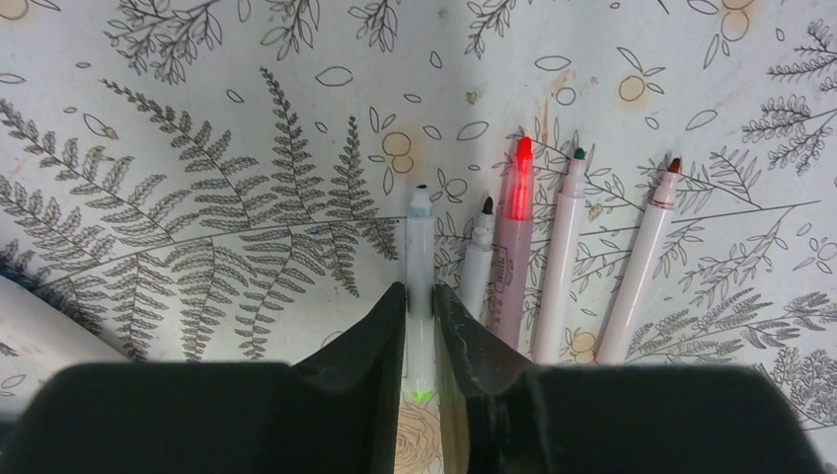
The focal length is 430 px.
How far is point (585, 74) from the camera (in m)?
0.134
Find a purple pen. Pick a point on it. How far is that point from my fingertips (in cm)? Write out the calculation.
Where the fingertips would meet: at (420, 294), depth ≈ 14.9 cm
Purple pen: at (515, 216), depth ≈ 14.0 cm
Forward = object depth - fingertip depth = 14.0 - 14.9 = -0.9 cm
Right of the fingertips ≈ 3.1 cm
Down from the fingertips ≈ -2.6 cm
Straight-line distance = √(forward² + right² + down²) = √((-0.9)² + 3.1² + (-2.6)²) = 4.1 cm
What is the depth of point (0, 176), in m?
0.123
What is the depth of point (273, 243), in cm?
14.1
